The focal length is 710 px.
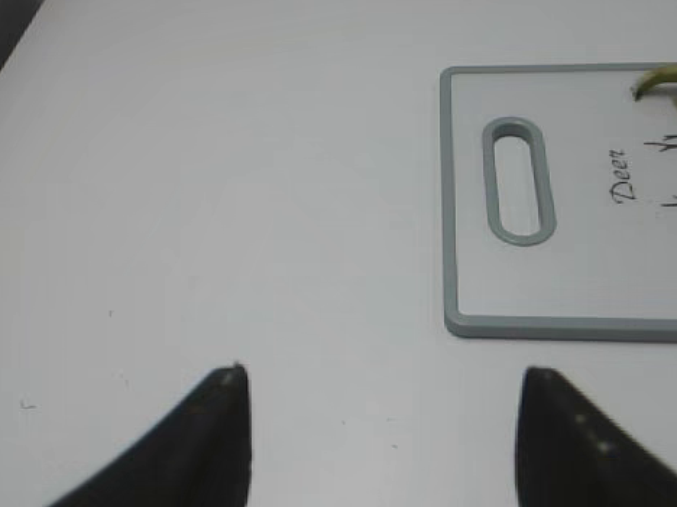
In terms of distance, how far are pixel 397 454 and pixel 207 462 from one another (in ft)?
0.888

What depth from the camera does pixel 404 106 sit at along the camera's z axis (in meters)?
0.516

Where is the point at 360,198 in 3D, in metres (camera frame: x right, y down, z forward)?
(0.015, -0.036, 0.463)

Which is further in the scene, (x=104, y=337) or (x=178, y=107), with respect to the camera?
(x=178, y=107)

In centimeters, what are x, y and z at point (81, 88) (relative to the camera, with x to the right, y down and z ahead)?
(-20.1, -13.0, 56.6)

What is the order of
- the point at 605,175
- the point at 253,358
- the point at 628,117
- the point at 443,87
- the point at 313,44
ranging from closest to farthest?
the point at 253,358 → the point at 605,175 → the point at 628,117 → the point at 443,87 → the point at 313,44

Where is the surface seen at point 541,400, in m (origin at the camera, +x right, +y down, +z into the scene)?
(0.029, 0.021, 0.103)

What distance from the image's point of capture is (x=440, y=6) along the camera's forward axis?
23.31 inches

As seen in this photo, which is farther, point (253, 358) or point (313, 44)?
point (313, 44)

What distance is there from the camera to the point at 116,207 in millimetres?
479

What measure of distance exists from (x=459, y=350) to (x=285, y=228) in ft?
0.452

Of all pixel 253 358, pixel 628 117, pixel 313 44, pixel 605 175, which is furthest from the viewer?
pixel 313 44

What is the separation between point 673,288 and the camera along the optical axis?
39.0 centimetres

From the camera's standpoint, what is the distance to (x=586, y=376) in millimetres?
369

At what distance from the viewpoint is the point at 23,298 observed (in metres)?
0.438

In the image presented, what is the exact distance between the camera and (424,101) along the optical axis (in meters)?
0.516

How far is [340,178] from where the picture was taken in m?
0.476

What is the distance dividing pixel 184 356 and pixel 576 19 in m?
0.404

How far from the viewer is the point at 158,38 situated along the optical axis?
600 millimetres

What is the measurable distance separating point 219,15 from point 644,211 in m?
0.389

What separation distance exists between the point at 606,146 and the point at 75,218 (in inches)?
13.91

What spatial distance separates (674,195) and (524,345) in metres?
0.145

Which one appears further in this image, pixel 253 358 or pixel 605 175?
pixel 605 175
